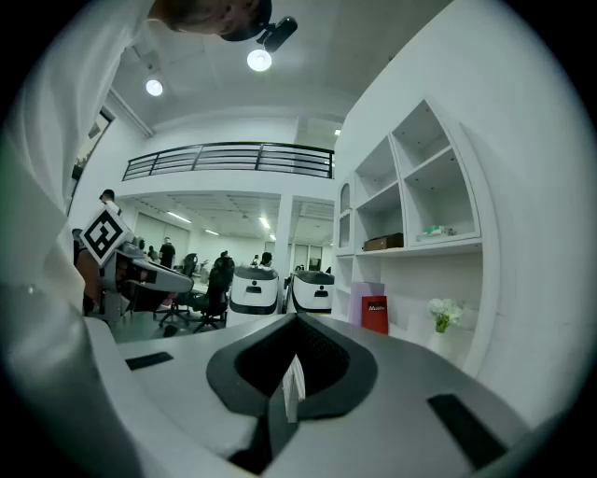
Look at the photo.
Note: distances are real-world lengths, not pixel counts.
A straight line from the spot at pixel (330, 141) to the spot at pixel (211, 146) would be 120.6 in long.
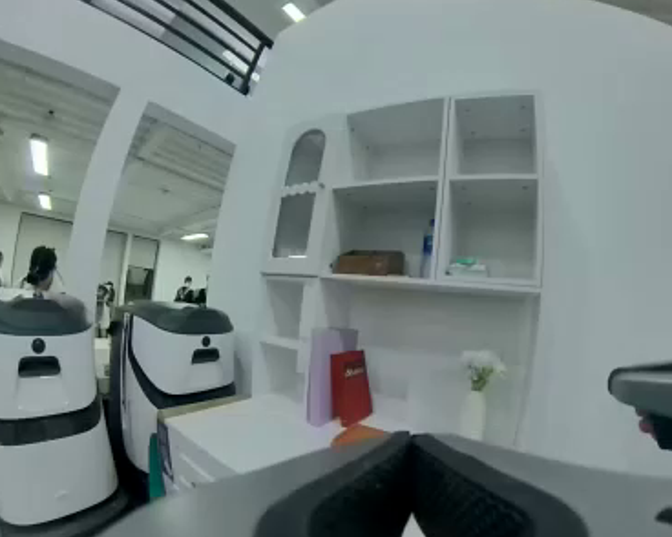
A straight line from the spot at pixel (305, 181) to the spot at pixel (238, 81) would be 80.9 in long.
